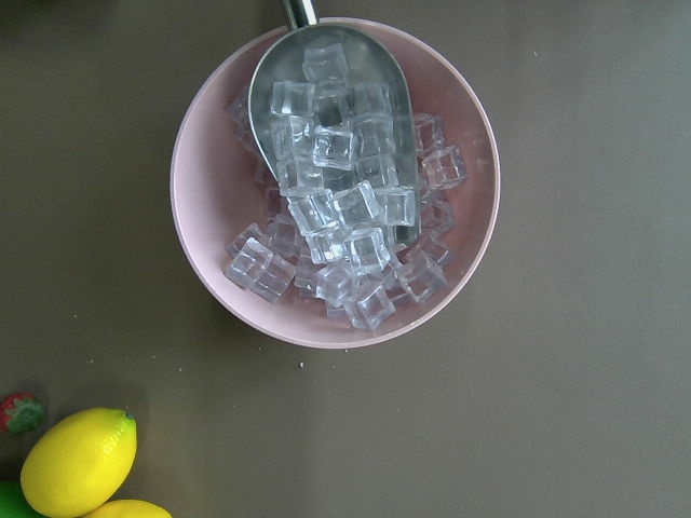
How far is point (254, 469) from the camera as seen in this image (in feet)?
1.31

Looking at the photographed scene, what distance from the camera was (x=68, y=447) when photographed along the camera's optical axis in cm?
35.3

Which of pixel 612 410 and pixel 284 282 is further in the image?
pixel 612 410

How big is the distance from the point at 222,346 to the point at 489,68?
30.5cm

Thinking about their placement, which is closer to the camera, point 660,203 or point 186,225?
point 186,225

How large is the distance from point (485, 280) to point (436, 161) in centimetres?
10.8

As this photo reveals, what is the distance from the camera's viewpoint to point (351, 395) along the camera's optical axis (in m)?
0.40

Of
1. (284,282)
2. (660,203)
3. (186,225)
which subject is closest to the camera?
(186,225)

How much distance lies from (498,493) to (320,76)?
1.098ft

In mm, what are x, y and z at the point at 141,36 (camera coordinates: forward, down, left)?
(407, -181, 167)

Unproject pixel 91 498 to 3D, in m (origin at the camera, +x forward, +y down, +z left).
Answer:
(0.352, 0.171, 0.181)

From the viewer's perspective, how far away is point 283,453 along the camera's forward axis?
39.8cm

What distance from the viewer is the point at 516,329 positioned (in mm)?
388

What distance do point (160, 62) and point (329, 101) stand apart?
0.18 metres

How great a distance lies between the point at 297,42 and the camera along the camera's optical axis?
290 millimetres

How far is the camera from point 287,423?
398 mm

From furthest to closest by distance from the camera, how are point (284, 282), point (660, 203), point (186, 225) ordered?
point (660, 203)
point (284, 282)
point (186, 225)

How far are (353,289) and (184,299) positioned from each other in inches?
6.40

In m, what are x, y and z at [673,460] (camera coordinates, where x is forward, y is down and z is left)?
(0.381, 0.156, -0.250)

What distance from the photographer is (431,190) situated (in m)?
0.34

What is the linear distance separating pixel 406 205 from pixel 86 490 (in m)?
0.30

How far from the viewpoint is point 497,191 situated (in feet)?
0.96

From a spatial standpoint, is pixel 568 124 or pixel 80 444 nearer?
pixel 80 444
